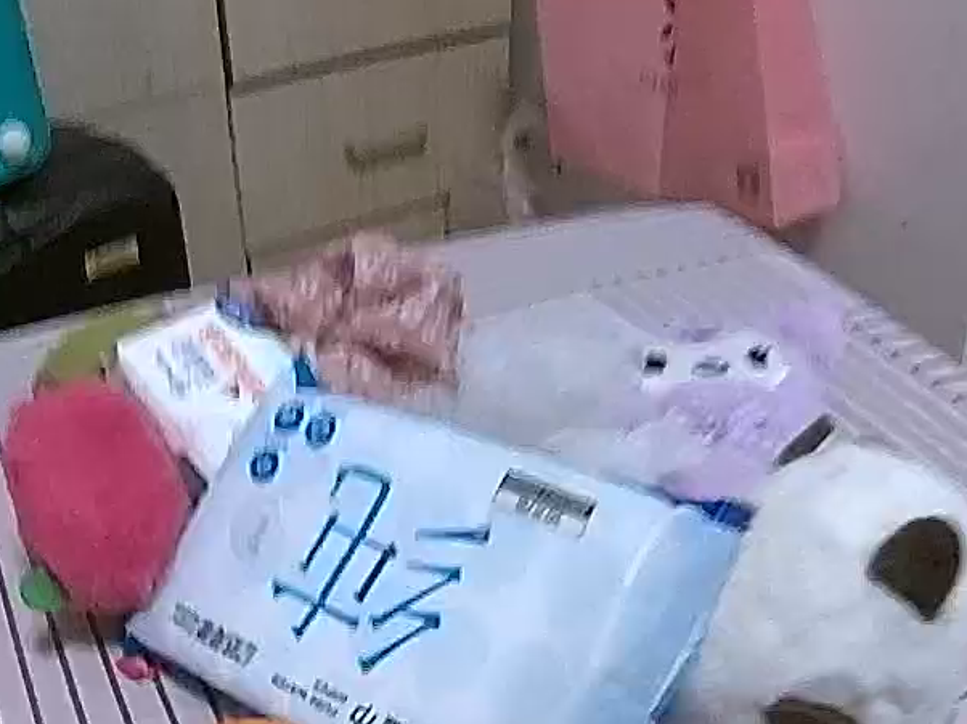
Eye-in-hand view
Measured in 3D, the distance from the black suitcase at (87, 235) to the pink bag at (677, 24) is 49.7cm.
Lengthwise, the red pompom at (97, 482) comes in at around 5.7cm.
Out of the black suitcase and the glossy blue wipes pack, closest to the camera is the glossy blue wipes pack.
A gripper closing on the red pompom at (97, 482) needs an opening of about 4.0cm.
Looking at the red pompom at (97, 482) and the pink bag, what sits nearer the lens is the red pompom.
